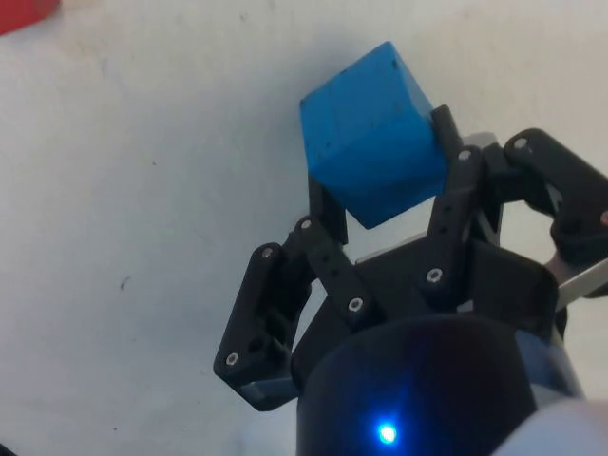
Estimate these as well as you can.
Between the point at [540, 64] and the point at [190, 338], the one that lies farther from the camera is the point at [190, 338].
Between the point at [24, 53] and the point at [103, 370], the one that lies farther from the camera is the point at [103, 370].
Between the point at [278, 94] and the point at [72, 391], the one that lies farther from the camera is the point at [72, 391].
